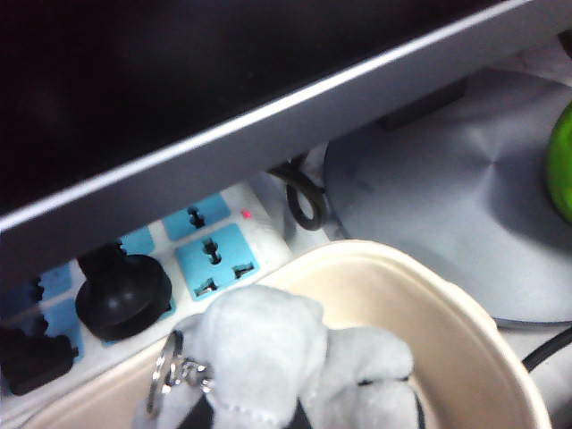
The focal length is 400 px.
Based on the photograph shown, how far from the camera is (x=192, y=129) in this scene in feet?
0.253

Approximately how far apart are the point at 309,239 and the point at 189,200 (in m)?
0.151

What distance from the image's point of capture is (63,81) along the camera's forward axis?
6.2 cm

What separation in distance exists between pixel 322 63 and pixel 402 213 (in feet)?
0.511

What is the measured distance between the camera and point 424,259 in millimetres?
205

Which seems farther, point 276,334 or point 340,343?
point 340,343

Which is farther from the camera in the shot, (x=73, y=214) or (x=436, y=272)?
(x=436, y=272)

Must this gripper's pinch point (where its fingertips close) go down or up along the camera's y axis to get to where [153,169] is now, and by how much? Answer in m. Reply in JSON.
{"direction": "up", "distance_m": 0.047}

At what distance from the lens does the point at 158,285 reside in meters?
0.177

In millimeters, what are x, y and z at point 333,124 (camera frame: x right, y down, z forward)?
(9, -21, 93)

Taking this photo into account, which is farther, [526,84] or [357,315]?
[526,84]

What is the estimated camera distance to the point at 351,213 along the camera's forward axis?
0.748 feet

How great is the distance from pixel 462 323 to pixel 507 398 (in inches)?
1.09

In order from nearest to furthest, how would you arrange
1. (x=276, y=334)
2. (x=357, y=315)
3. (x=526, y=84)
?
(x=276, y=334), (x=357, y=315), (x=526, y=84)

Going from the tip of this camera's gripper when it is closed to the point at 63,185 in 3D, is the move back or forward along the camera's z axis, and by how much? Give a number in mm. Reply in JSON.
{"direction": "back", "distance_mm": 22}

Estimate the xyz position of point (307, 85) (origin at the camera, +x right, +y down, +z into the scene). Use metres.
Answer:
(0.003, -0.027, 0.083)

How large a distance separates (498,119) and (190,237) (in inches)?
8.04

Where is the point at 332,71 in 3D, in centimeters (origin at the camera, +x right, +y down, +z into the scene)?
(0.8, -3.0, 8.4)

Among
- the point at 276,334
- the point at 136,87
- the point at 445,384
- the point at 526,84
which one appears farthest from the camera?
the point at 526,84

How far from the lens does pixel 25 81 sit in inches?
2.34

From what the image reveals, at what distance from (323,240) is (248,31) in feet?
0.562

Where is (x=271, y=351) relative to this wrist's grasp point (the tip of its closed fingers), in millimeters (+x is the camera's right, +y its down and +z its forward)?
(4, -8, -6)

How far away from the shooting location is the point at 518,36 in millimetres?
104

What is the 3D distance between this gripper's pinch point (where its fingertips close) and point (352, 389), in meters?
0.029

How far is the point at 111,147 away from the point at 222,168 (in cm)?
2.2

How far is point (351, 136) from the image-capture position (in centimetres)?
26.7

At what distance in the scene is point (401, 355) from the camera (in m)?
0.115
